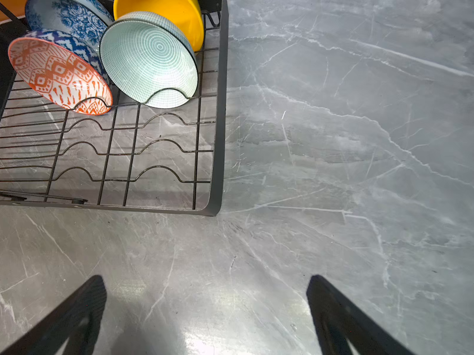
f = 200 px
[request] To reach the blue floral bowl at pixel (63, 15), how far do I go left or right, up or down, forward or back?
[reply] 0.213 m left; 0.149 m up; 0.303 m forward
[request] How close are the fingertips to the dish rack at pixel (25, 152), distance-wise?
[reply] 0.413 m
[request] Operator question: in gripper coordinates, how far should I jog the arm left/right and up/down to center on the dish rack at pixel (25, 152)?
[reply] 0.315 m left; 0.040 m down
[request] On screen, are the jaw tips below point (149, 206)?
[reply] yes
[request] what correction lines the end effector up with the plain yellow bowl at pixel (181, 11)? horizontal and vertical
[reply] 0.030 m left; 0.142 m up
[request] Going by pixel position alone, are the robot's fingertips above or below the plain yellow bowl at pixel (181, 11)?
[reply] below
